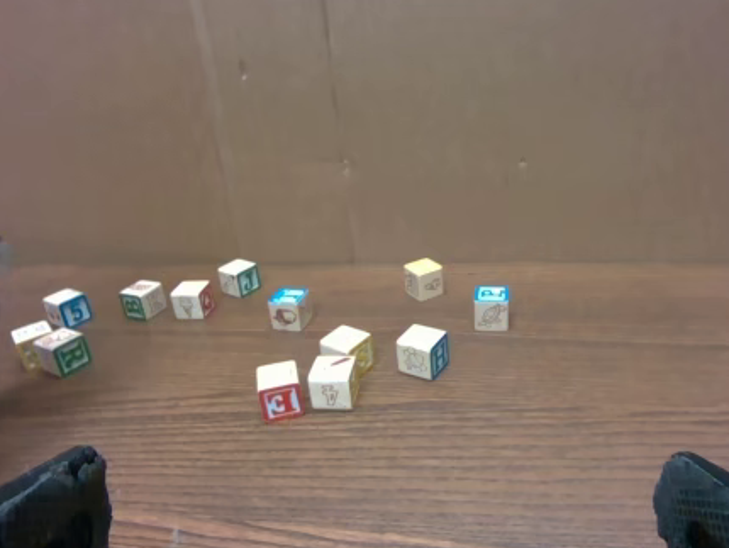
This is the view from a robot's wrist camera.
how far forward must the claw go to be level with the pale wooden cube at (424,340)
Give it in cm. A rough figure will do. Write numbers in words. Thirty centimetres.
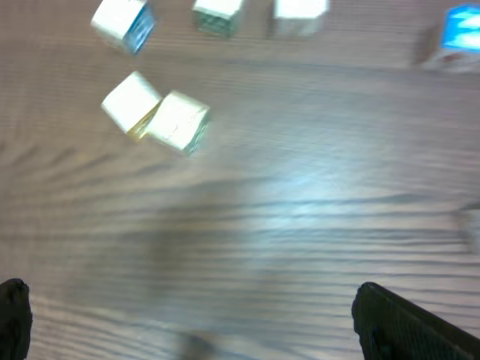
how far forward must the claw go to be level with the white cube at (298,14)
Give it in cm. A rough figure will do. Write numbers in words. Eighteen centimetres.
